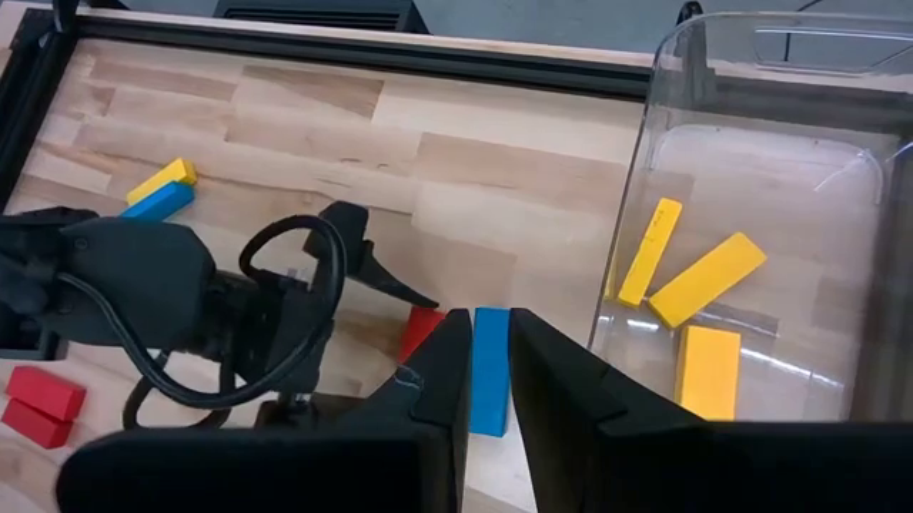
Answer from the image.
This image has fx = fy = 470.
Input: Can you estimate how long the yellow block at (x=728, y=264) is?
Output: Around 78 mm
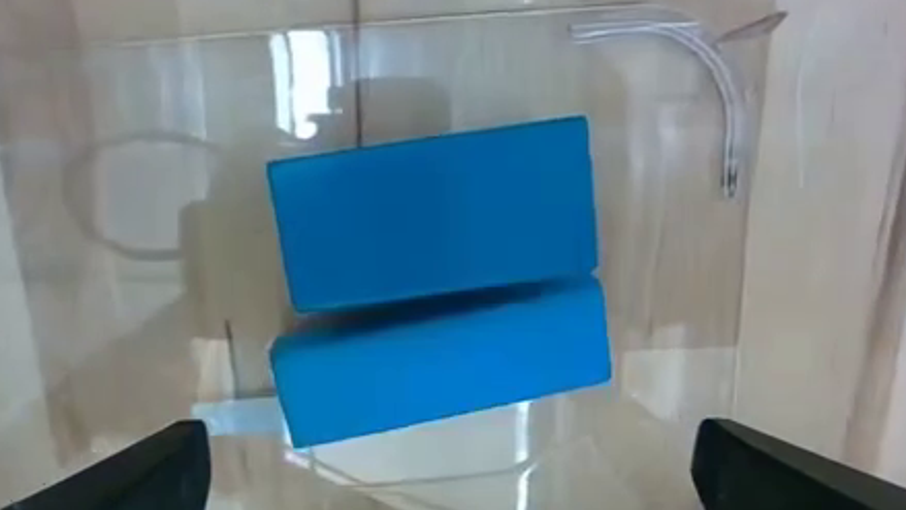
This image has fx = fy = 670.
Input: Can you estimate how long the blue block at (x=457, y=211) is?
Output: Around 59 mm
